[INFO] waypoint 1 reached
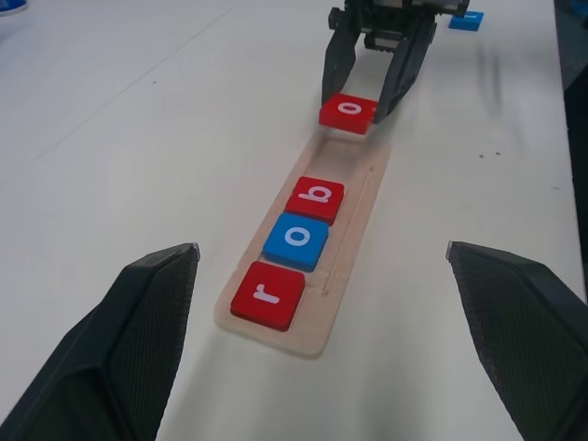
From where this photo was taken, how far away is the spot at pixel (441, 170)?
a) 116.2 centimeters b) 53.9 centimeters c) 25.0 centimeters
c)

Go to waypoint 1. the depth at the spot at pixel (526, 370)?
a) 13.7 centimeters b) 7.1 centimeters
b)

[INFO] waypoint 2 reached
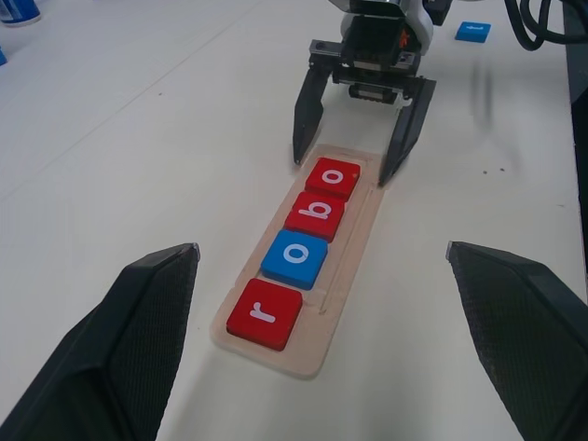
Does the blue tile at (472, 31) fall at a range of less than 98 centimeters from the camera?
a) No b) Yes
b)

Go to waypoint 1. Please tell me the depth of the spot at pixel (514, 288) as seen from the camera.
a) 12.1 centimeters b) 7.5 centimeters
b)

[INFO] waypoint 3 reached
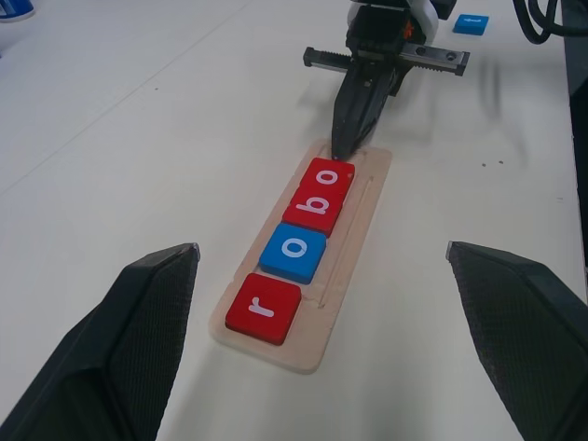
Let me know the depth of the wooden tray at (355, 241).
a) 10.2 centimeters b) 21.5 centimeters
b)

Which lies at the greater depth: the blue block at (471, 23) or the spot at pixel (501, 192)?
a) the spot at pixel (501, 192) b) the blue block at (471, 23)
b)

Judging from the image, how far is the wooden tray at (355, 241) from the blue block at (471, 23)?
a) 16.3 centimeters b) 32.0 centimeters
b)

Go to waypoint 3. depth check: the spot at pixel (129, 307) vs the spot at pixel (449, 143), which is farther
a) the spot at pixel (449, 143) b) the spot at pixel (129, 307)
a)

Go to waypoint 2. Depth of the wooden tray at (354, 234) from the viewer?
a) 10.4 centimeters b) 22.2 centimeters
b)

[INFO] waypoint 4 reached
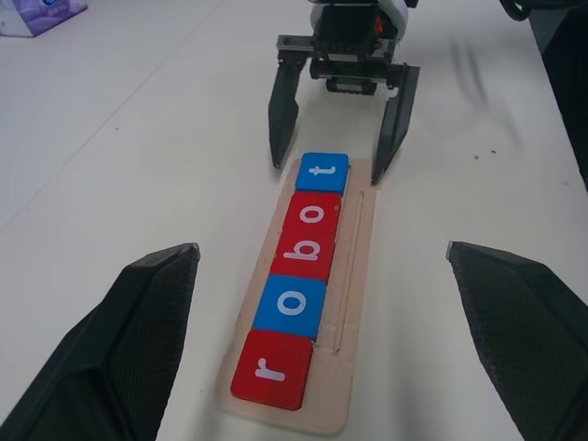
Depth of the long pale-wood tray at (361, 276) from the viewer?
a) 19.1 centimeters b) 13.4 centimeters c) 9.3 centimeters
a)

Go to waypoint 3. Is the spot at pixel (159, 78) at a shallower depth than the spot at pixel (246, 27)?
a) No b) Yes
b)

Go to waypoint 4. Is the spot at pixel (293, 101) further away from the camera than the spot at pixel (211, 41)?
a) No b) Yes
a)

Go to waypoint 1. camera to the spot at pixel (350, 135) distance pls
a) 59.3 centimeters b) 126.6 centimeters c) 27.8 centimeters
c)

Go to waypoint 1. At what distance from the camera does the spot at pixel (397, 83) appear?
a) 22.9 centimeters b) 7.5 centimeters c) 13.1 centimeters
a)

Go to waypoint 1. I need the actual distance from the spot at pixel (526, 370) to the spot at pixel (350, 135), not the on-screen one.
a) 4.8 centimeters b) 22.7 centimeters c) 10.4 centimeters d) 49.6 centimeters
b)

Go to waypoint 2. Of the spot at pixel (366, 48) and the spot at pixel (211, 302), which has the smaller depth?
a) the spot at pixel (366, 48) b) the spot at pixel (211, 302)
b)

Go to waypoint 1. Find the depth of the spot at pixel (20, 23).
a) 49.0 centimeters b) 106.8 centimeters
a)

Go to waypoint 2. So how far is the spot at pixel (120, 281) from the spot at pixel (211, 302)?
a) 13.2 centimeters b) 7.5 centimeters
a)

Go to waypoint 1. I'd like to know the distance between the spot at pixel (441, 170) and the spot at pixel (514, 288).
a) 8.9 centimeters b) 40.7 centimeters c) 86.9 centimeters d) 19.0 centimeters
d)

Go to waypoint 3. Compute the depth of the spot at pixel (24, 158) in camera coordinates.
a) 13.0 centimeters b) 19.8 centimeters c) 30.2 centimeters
c)

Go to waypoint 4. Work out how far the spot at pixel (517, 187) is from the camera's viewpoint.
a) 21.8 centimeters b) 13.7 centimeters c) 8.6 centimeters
a)

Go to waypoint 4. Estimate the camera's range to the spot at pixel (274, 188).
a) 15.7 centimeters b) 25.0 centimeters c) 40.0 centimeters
b)

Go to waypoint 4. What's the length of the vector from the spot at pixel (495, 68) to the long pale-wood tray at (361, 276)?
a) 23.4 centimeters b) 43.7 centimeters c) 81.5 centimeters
a)

